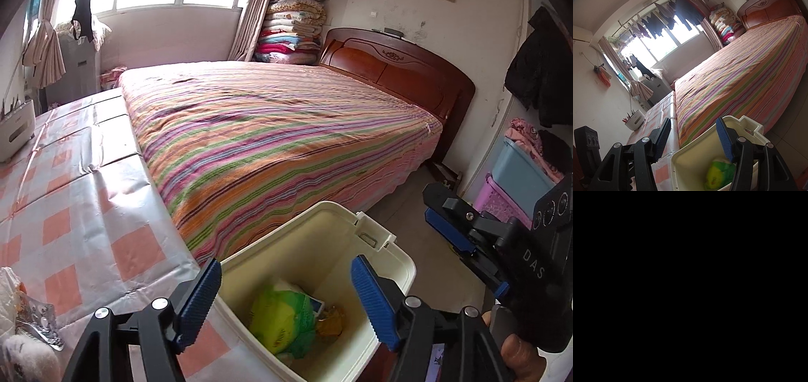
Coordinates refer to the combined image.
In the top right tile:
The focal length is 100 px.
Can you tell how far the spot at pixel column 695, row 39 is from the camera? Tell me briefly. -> The depth is 263.8 cm.
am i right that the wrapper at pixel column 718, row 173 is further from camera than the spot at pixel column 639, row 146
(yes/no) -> Yes.
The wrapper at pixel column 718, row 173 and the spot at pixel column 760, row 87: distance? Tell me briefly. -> Looks like 37.3 cm.
